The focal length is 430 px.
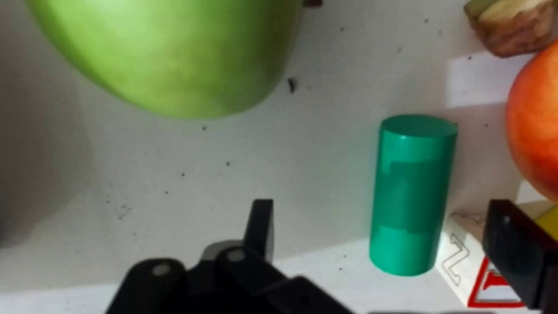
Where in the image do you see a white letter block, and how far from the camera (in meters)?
(457, 259), 0.189 meters

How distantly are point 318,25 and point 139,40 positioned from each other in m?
0.075

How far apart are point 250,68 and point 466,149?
11.4 centimetres

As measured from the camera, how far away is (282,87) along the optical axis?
0.165 meters

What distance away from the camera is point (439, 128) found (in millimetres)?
162

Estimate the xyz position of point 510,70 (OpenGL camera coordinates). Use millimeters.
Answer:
(94, 35, -174)

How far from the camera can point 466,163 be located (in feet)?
0.614

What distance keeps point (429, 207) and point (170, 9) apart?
0.117 m

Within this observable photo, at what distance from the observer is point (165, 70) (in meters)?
0.109

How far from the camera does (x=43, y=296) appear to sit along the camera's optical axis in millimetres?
185

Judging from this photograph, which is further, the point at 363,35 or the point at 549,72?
the point at 363,35

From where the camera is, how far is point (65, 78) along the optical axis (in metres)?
0.155

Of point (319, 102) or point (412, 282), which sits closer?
point (319, 102)

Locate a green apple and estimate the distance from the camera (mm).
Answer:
(169, 32), 103 mm

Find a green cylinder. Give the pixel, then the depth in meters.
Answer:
(411,197), 0.164 meters

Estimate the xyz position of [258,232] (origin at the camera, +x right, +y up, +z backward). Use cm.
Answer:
(-0.6, -2.3, -13.3)

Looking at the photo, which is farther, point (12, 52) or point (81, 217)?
point (81, 217)

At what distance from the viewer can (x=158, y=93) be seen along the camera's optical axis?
11.5 centimetres

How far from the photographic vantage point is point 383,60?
166mm

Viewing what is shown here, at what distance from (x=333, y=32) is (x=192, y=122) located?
62 mm
